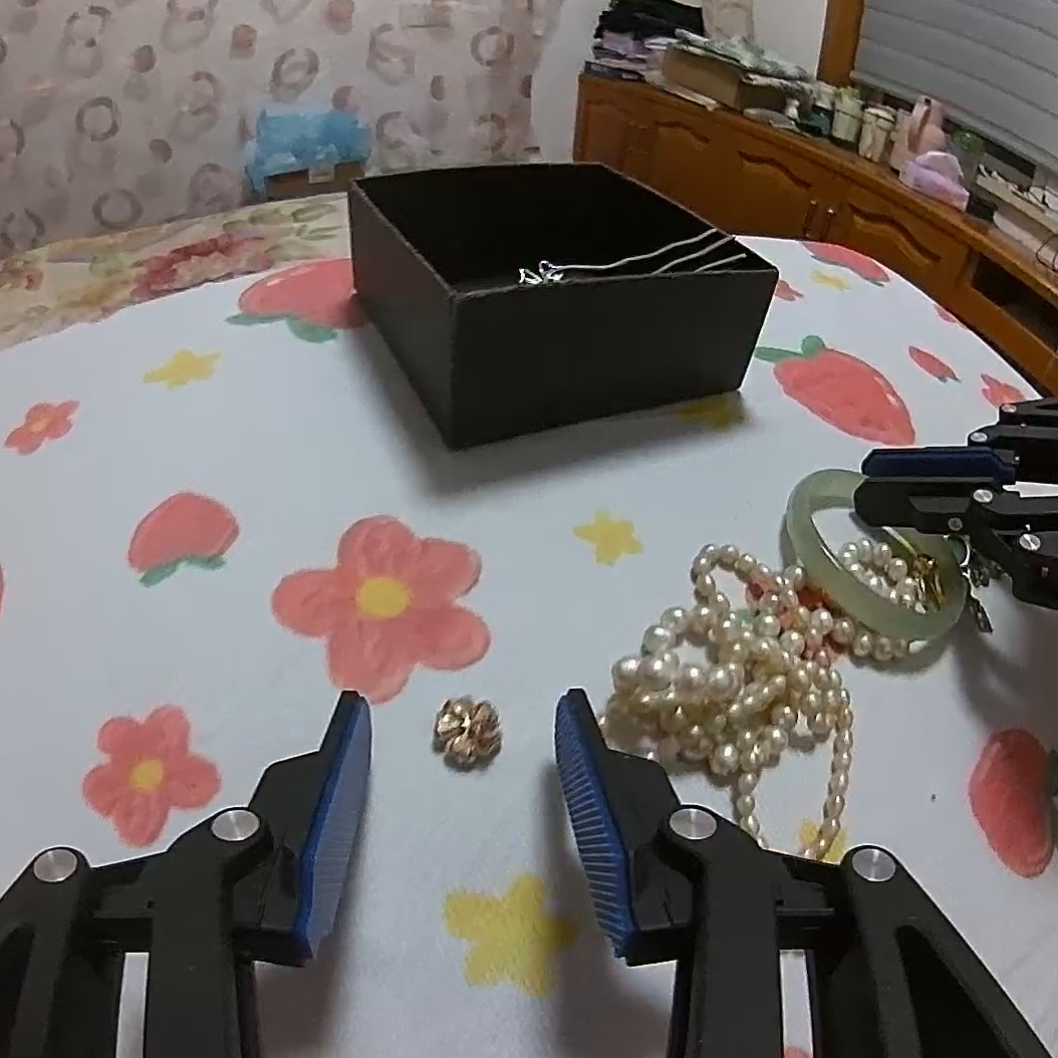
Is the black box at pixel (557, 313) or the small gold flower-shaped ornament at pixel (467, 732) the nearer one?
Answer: The small gold flower-shaped ornament.
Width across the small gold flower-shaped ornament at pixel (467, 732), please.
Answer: 1.6 centimetres.
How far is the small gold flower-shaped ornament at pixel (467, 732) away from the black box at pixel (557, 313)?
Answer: 11.8 centimetres.
